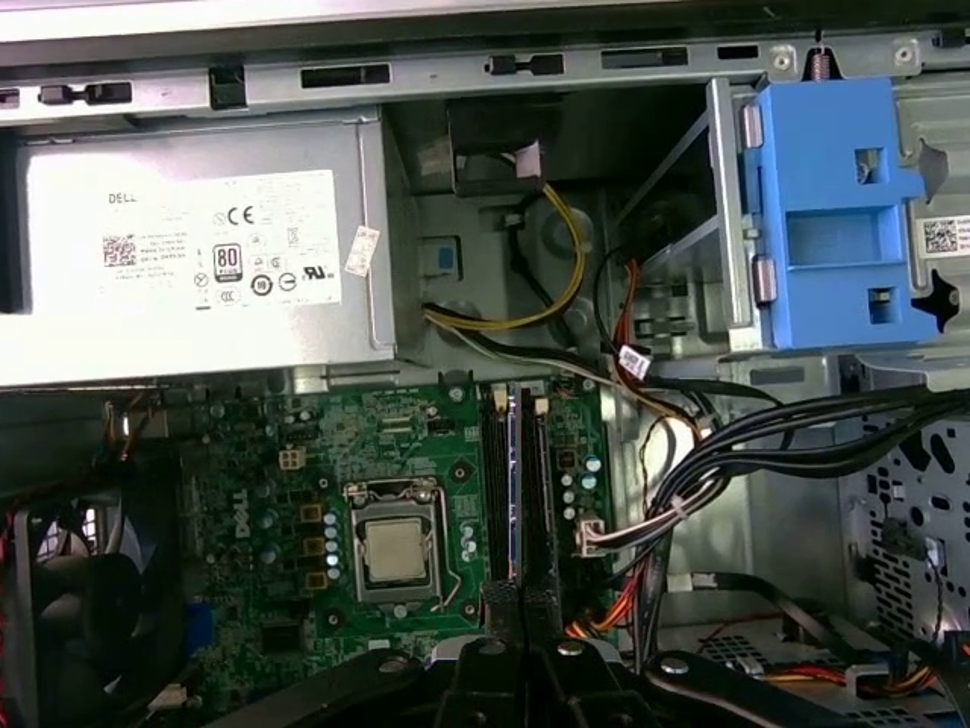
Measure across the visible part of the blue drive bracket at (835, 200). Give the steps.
Real span: about 8.1 cm
Edge pixels: (826, 81), (848, 346)
Span in pixels = sqrt((848 - 826)^2 + (346 - 81)^2) = 266 px
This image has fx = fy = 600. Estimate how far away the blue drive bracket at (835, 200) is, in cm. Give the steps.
Depth = focal length * real span / span in pixels = 600 * 8.1 / 266 = 18.3 cm
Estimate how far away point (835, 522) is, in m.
0.349
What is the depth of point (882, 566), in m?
0.328
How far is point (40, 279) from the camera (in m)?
0.189
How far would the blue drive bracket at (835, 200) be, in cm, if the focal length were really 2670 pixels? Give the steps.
Depth = focal length * real span / span in pixels = 2670 * 8.1 / 266 = 81.3 cm
